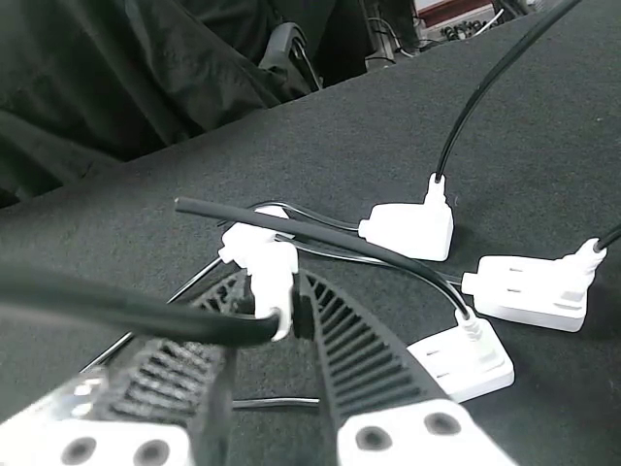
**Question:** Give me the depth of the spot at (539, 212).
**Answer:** 252 mm.

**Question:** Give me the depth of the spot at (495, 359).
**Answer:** 194 mm.

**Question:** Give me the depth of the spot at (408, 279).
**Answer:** 261 mm.

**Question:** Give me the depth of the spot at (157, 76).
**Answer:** 416 mm.

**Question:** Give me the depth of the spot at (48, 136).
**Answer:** 440 mm.

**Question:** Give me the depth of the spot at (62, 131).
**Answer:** 440 mm.

